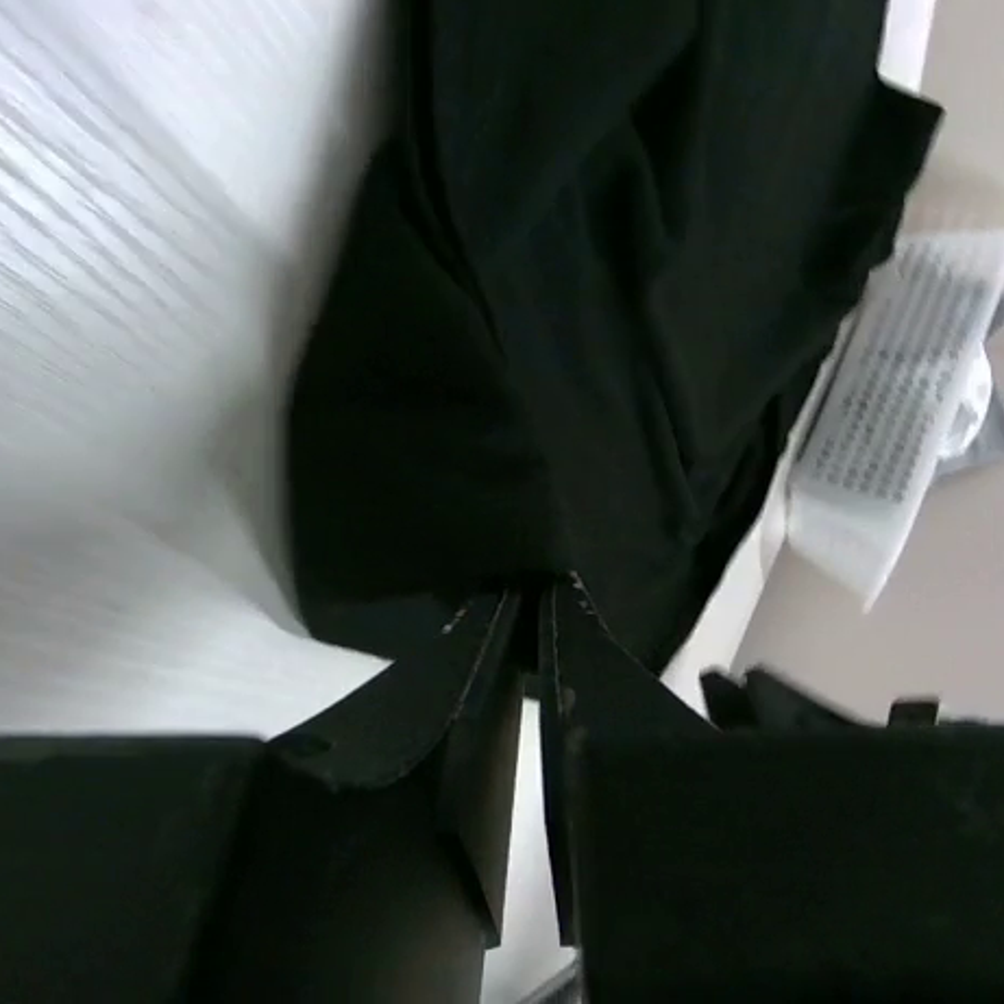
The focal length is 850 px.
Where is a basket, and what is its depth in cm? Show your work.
Pixel: (900, 395)
Opposite edges: (826, 573), (996, 186)
Span in the image = sqrt((996 - 826)^2 + (573 - 186)^2) = 423 px
Physical span ≈ 37.7 cm
Distance = focal length * physical span / span in the image = 850 * 37.7 / 423 = 75.8 cm
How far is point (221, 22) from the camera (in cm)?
10.8
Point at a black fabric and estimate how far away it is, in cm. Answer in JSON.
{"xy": [617, 242], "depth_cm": 22.3}
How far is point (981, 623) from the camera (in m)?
0.861
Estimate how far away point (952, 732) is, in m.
0.033
